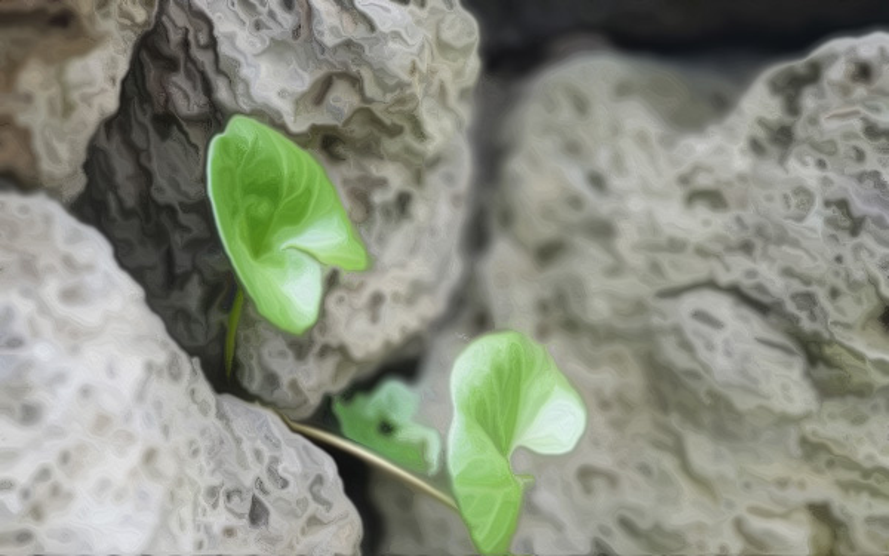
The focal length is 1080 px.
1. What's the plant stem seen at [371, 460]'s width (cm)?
0.2 centimetres.
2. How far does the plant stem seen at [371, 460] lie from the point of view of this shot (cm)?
21.0 centimetres.
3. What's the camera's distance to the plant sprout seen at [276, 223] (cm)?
18.9 centimetres.
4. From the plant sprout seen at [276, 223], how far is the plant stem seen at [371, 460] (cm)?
5.2 centimetres.
